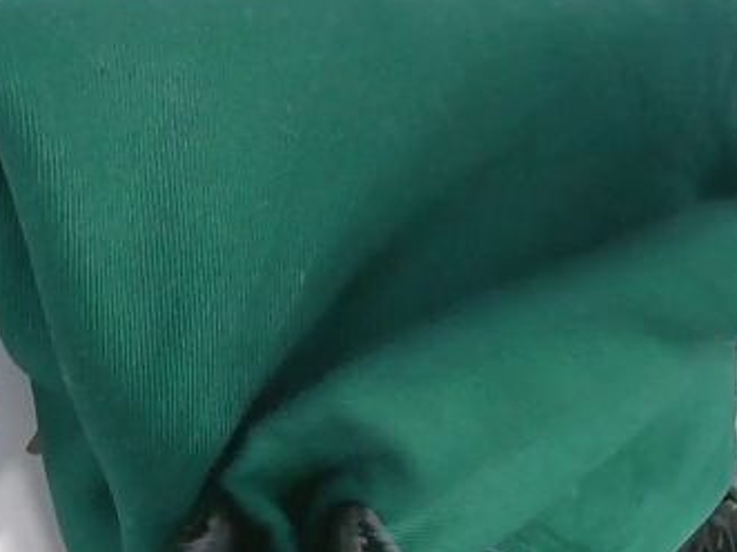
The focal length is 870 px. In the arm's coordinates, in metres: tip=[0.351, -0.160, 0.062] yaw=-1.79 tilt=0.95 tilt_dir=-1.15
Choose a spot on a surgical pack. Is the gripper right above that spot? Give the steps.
Surgical pack: at (390, 210)
Where the gripper would land: (289, 515)
Offset right in the picture ≈ 0.029 m
Offset up in the picture ≈ 0.048 m
Picture right, in the arm's axes = (cos(yaw), sin(yaw)) = (cos(-1.79), sin(-1.79)) = (-0.217, -0.976)
Picture up, in the arm's axes = (-sin(yaw), cos(yaw)) = (0.976, -0.217)
Move = offset right × picture right + offset up × picture up = 0.029 × (-0.217, -0.976) + 0.048 × (0.976, -0.217) = (0.041, -0.039) m
New position = tip + move = (0.351, -0.160) + (0.041, -0.039) = (0.392, -0.199) m
Length of the move = √(0.041² + (-0.039)²) = 0.057 m
Lined up (within 0.02 m)? 0.057 ≥ 0.02, so no
